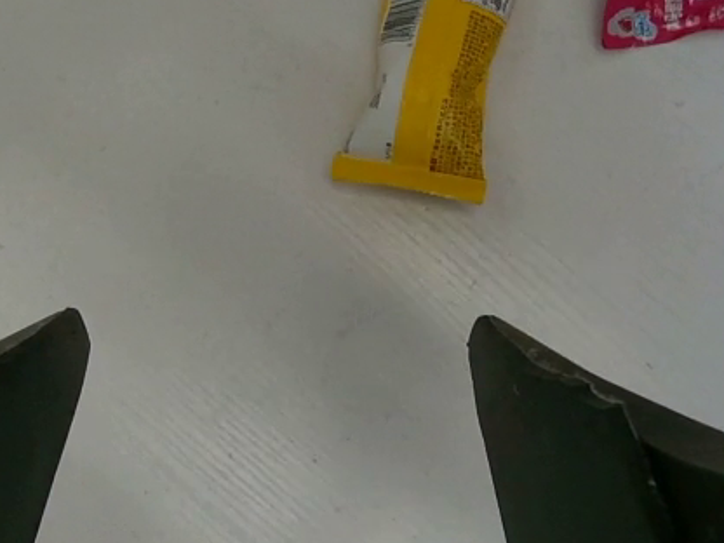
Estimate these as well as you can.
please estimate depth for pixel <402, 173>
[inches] 11.2 in
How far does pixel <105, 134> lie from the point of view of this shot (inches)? 12.4 in
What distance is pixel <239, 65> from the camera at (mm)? 312 mm
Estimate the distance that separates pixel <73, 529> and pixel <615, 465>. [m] 0.294 m
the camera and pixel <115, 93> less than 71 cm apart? yes
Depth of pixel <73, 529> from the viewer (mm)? 308 mm
